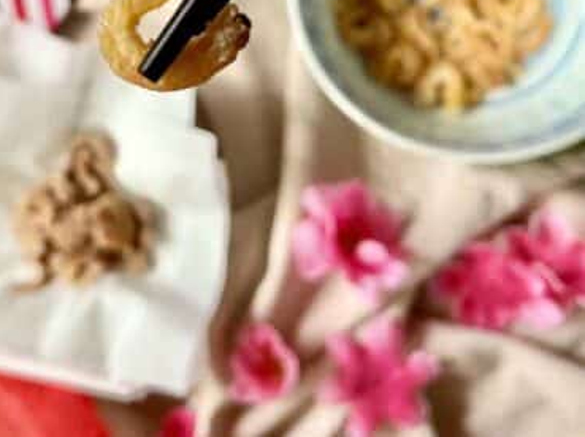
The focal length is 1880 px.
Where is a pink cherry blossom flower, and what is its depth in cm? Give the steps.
Pixel: (495, 290)
Endpoints: (439, 273), (560, 309)
Apparent size = √((560 - 439)² + (309 - 273)²) = 126 px
Real size ≈ 4.0 cm
Depth = focal length × real size / apparent size = 1880 × 4.0 / 126 = 59.7 cm
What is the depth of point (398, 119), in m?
0.589
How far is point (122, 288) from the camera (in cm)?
58.9
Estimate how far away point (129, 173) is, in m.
0.598
